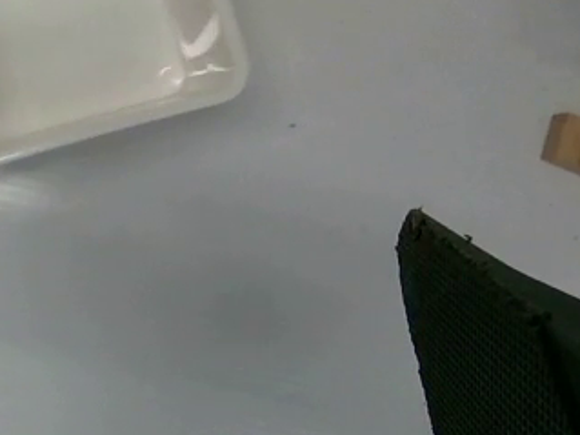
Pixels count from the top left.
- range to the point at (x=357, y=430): 0.426 m.
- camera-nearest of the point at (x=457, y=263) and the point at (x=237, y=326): The point at (x=457, y=263).
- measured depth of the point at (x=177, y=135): 0.385 m.
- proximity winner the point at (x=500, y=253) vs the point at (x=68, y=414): The point at (x=68, y=414).
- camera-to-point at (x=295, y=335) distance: 0.411 m.
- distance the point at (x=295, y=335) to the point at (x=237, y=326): 0.034 m.
